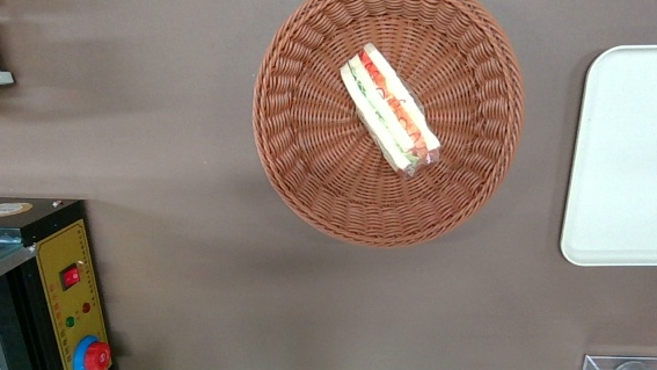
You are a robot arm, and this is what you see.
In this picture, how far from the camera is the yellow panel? about 56.5 cm
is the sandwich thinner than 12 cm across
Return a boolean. true
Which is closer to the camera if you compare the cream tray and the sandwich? the sandwich
